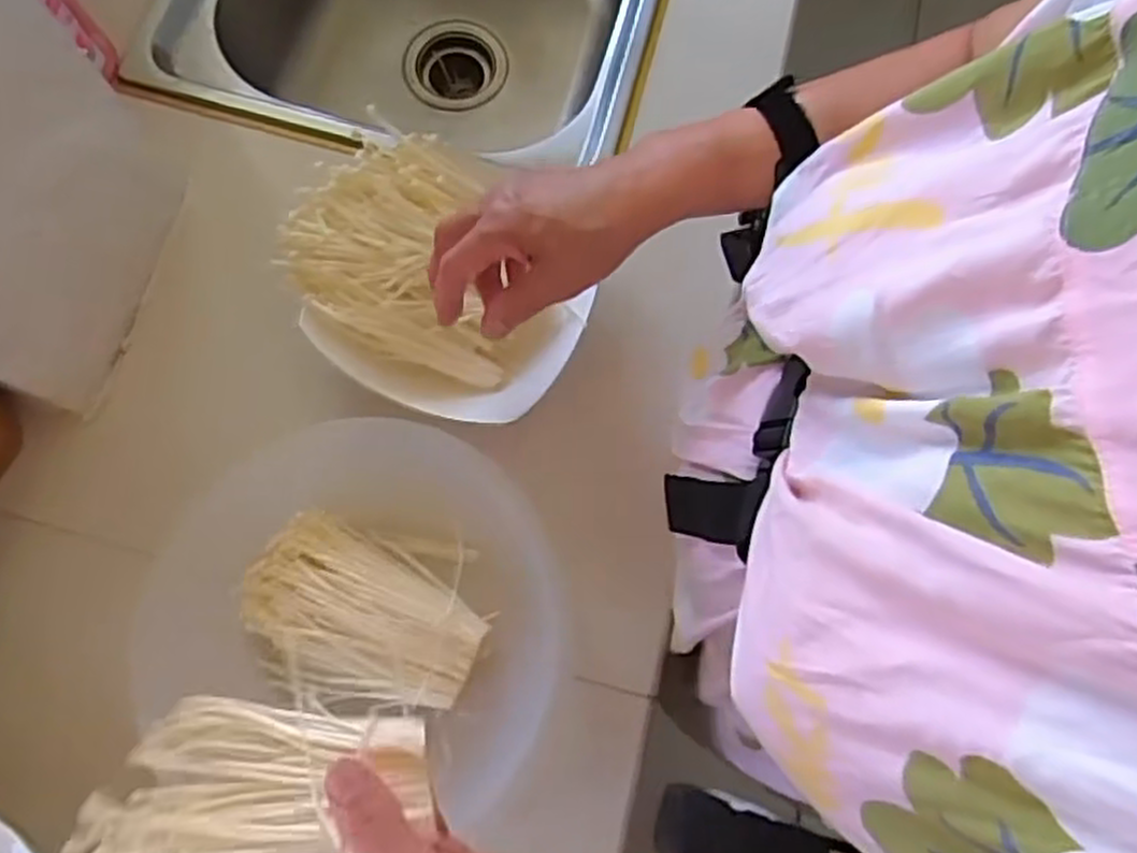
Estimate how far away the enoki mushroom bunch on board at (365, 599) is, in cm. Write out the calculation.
Edges: (243, 623), (490, 625)
Actual span ~ 15.6 cm
Span in pixels = sqrt((490 - 243)**2 + (625 - 623)**2) = 247 px
Focal length ~ 850 px
Depth = focal length * actual span / span in pixels = 850 * 15.6 / 247 = 53.7 cm
